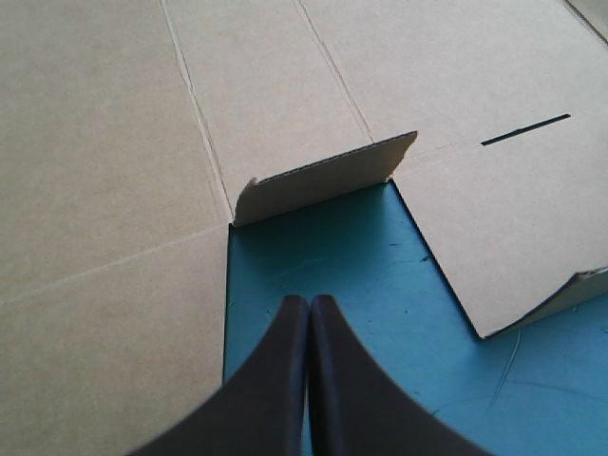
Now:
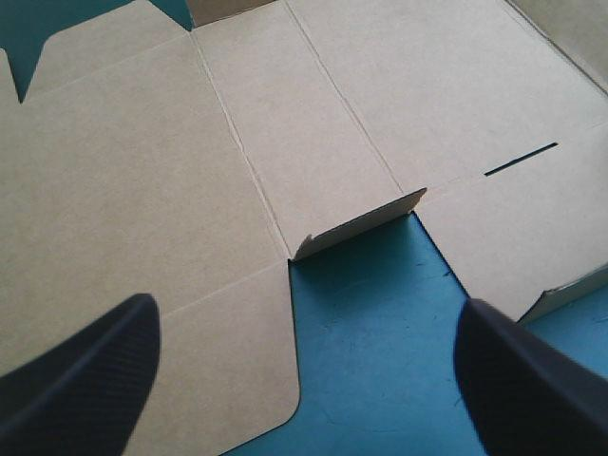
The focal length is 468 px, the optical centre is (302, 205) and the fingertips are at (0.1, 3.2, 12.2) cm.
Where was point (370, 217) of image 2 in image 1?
[336, 164]
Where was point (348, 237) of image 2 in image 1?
[308, 203]
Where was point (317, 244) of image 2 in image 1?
[264, 197]
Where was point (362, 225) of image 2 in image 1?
[326, 183]
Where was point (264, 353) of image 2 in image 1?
[182, 341]
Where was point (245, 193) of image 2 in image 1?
[187, 139]
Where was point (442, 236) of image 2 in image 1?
[424, 212]
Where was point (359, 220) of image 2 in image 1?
[321, 165]
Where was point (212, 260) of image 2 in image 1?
[132, 217]
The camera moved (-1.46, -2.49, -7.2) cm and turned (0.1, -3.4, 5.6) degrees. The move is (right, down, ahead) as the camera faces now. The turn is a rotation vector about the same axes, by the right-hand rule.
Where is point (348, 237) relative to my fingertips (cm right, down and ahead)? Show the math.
Same point in image 1: (308, 203)
Lens distortion: small
Corrected for the turn = (308, 203) rotated by (-0.1, 3.4, -5.6) degrees = (336, 202)
Shift in y = 202 − 237 = -35 px
Pixels from centre = 202 − 205 = -3 px
Depth = (focal length × move down − pixels from centre × move ahead) / shift = (468 × (-2.49) − (-3) × (-7.2)) / (-35) = (-1165.32 − 21.6) / (-35) = -1186.92 / (-35) = 33.9 cm
Right of the camera = (x − centre x) × depth / focal length = (348 − 302) × 33.9 / 468 = 3.3 cm
Down from the camera = (y − centre y) × depth / focal length = (237 − 205) × 33.9 / 468 = 2.3 cm
From the fingertips = (right, down, depth) − fingertips = (3.3, 2.3, 33.9) − (0.1, 3.2, 12.2) = (3.2, -0.9, 21.7) cm
Between the fingers? no
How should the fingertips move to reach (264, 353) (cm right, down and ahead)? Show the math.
Same point in image 1: (182, 341)
Lens distortion: small
Corrected for the turn = (182, 341) rotated by (-0.1, 3.4, -5.6) degrees = (225, 350)
Shift in x = 225 − 264 = -39 px
Pixels from centre = 225 − 302 = -77 px
Depth = (focal length × move right − pixels from centre × move ahead) / shift = (468 × (-1.46) − (-77) × (-7.2)) / (-39) = (-683.28 − 554.4) / (-39) = -1237.68 / (-39) = 31.7 cm
Right of the camera = (x − centre x) × depth / focal length = (264 − 302) × 31.7 / 468 = -2.6 cm
Down from the camera = (y − centre y) × depth / focal length = (353 − 205) × 31.7 / 468 = 10.0 cm
From the fingertips = (right, down, depth) − fingertips = (-2.6, 10.0, 31.7) − (0.1, 3.2, 12.2) = (-2.7, 6.8, 19.5) cm
Between the fingers? no
